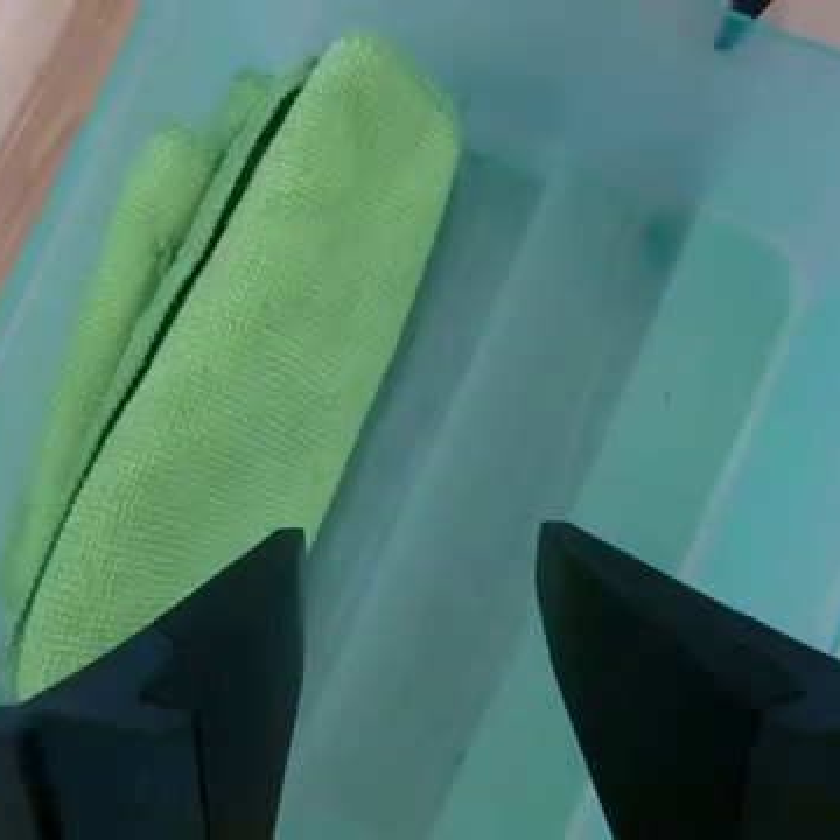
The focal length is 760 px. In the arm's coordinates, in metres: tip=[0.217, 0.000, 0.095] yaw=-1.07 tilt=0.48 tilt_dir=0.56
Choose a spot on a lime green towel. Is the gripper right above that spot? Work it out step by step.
Lime green towel: at (225, 351)
Going straight down, the gripper lands at: (397, 544)
Offset right in the image ≈ -0.038 m
Offset up in the image ≈ 0.043 m
Image right, in the arm's axes = (cos(yaw), sin(yaw)) = (cos(-1.07), sin(-1.07)) = (0.480, -0.877)
Image up, in the arm's axes = (-sin(yaw), cos(yaw)) = (0.877, 0.480)
Move = offset right × image right + offset up × image up = -0.038 × (0.480, -0.877) + 0.043 × (0.877, 0.480) = (0.019, 0.054) m
Goal = tip + move = (0.217, 0.000) + (0.019, 0.054) = (0.236, 0.054) m
Distance to move = √(0.019² + 0.054²) = 0.057 m
Lined up (within 0.02 m)? 0.057 ≥ 0.02, so no
